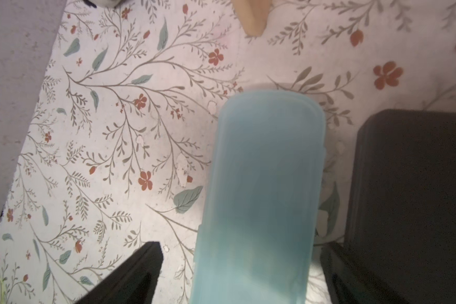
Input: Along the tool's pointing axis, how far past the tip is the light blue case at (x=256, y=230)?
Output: 3 centimeters
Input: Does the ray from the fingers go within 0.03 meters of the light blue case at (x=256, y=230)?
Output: yes
